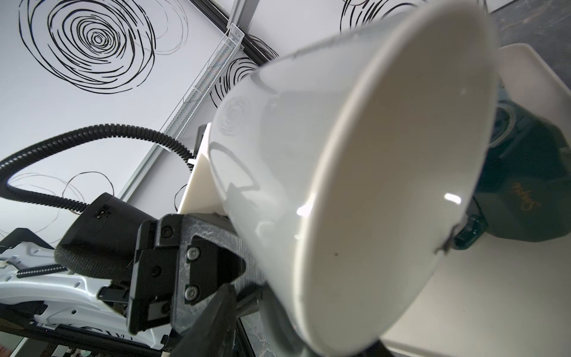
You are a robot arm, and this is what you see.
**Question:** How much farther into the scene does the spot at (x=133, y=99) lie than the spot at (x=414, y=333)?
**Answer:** 0.416 m

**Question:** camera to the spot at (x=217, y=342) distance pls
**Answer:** 0.068 m

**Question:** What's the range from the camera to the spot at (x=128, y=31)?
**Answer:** 0.627 m

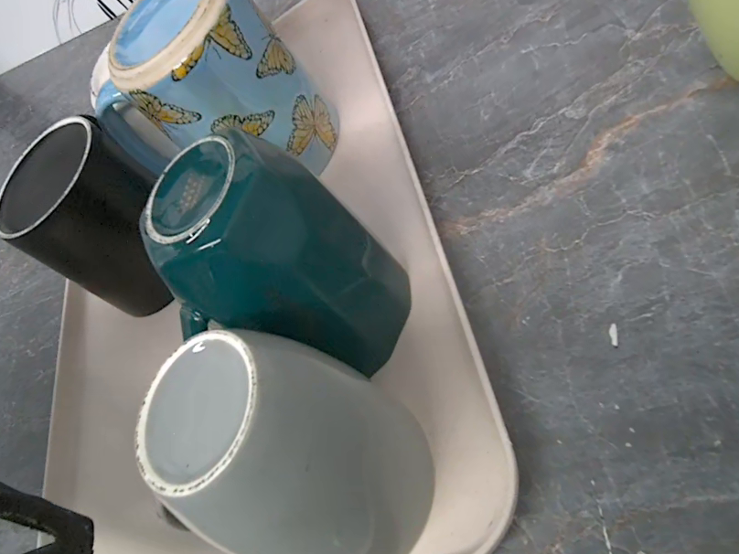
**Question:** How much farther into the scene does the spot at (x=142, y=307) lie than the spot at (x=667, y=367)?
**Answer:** 0.157 m

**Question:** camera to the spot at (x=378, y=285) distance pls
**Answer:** 0.276 m

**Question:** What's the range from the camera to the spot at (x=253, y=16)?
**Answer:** 0.320 m

